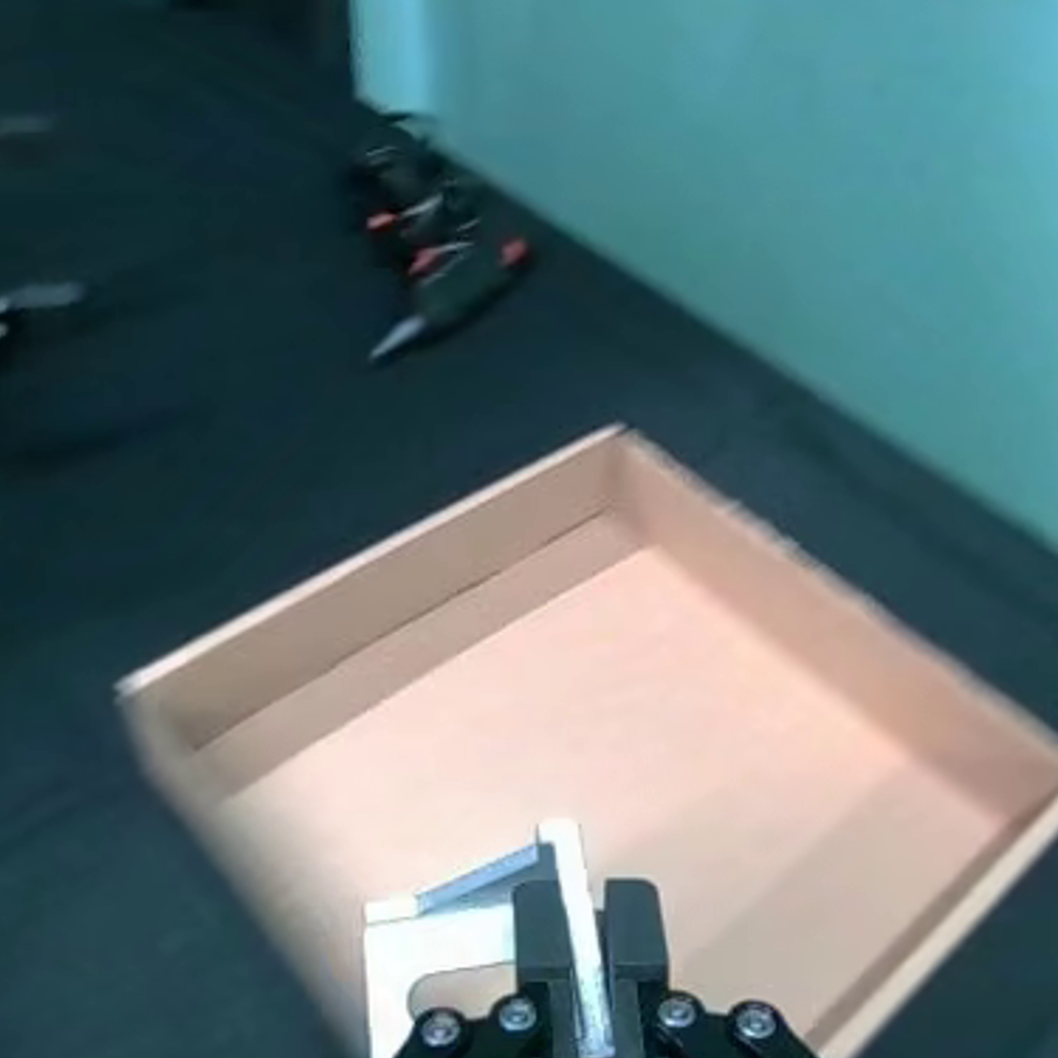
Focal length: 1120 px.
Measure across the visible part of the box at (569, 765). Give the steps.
Physical size ≈ 20.0 cm
Edges: (351, 562), (865, 1041)
Size in pixels = sqrt((865 - 351)^2 + (1041 - 562)^2) = 703 px
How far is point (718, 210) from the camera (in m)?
0.880
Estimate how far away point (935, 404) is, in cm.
78.9
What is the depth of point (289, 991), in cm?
29.6
